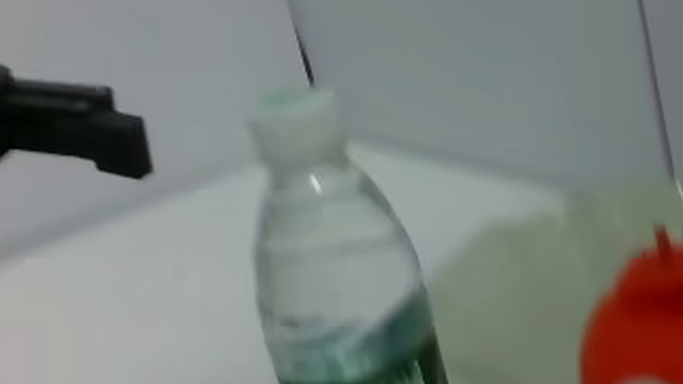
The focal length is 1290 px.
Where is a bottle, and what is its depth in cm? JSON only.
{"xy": [357, 368], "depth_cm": 45.4}
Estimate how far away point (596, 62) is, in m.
0.758
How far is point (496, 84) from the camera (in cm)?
84.8
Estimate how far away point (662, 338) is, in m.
0.500
